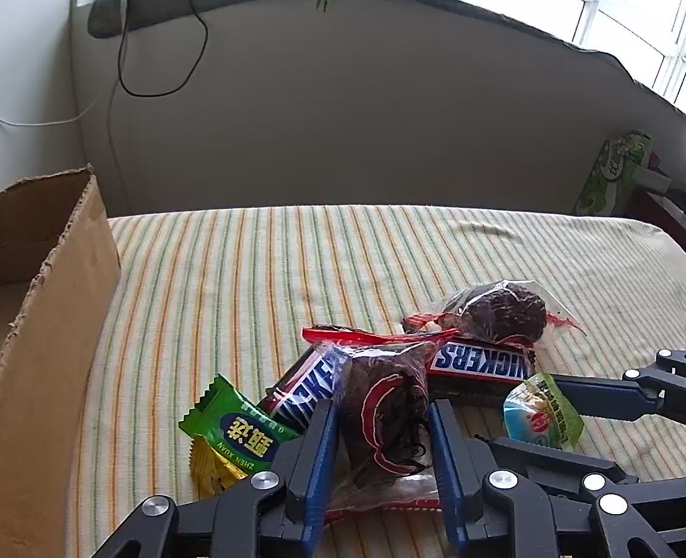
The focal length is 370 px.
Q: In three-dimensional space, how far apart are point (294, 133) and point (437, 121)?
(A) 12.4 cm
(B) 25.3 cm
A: B
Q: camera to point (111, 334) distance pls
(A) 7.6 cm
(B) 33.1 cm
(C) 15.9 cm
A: C
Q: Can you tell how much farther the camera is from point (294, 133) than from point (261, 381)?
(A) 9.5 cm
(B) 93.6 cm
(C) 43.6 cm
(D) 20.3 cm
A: C
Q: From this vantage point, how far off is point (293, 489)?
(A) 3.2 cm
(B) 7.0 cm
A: B
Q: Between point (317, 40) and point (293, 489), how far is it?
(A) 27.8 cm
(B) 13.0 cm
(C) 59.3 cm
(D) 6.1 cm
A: C
